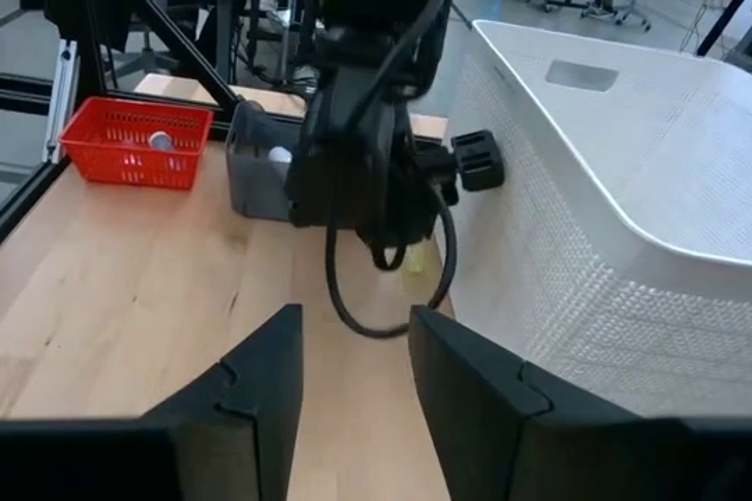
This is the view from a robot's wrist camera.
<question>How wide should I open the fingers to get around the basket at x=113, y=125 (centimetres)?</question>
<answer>15.2 cm, roughly.</answer>
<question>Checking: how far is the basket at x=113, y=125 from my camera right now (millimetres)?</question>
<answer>Close to 551 mm.</answer>
